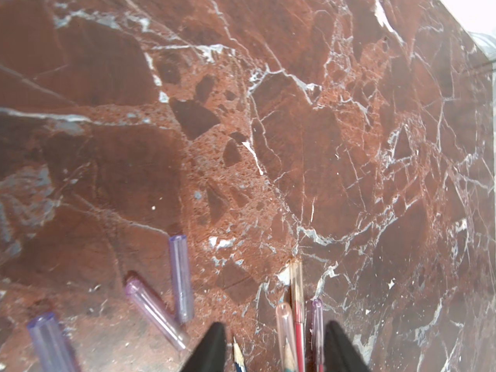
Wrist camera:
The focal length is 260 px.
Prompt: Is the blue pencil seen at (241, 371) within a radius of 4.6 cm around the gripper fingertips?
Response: no

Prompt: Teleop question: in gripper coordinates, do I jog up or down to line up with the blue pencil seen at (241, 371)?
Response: down

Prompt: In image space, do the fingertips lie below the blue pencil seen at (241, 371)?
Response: no

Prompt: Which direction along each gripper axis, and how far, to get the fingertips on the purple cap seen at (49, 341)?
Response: 10.3 cm to the left; 2.5 cm down; 1.4 cm forward

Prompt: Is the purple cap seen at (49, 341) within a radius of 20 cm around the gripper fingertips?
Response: yes

